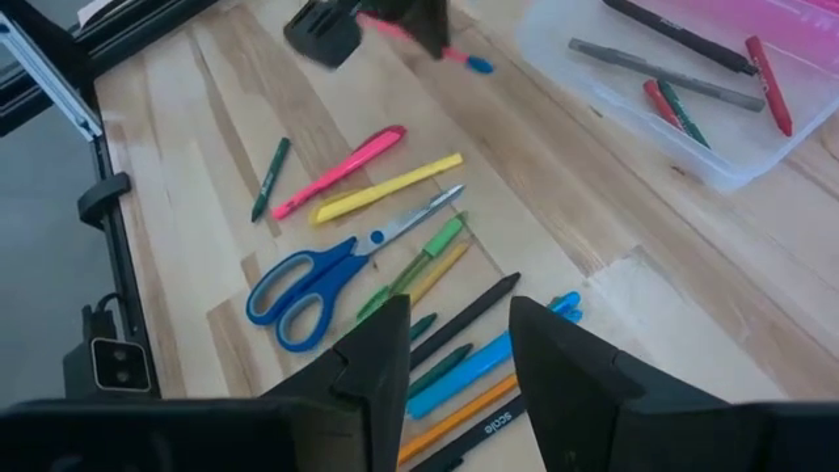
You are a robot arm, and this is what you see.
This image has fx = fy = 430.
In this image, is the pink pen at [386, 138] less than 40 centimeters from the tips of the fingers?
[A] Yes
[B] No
A
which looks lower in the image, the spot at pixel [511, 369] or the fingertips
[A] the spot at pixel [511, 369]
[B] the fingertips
A
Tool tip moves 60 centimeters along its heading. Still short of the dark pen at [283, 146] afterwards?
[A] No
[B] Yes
A
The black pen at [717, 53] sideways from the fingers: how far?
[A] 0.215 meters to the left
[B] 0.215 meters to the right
B
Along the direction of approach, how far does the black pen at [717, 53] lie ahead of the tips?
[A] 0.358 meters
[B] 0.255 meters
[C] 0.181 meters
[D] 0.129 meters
B
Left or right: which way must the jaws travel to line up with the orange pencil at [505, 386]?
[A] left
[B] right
B
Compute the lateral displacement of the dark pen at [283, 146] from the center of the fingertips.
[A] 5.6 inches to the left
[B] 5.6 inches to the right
A
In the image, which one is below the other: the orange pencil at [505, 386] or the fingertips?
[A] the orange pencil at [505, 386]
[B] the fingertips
A
